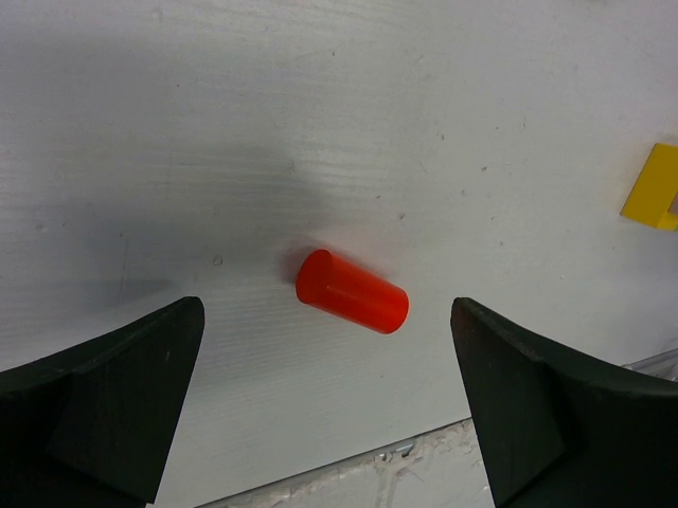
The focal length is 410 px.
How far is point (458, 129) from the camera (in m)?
0.186
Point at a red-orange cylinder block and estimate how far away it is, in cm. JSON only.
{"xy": [333, 285], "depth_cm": 16.7}
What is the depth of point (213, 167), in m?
0.146
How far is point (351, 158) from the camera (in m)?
0.168
